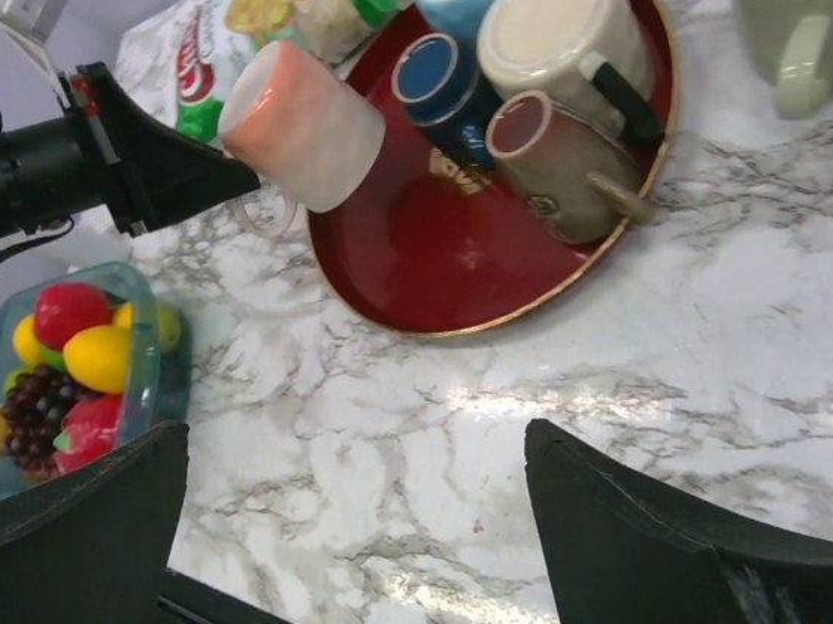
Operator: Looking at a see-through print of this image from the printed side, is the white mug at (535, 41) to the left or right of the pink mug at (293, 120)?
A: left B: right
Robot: B
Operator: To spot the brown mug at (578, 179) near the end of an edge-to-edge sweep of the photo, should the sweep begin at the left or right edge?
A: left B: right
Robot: A
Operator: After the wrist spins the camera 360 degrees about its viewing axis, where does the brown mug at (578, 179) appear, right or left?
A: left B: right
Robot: B
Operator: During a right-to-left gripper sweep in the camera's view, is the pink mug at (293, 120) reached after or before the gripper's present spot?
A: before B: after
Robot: B
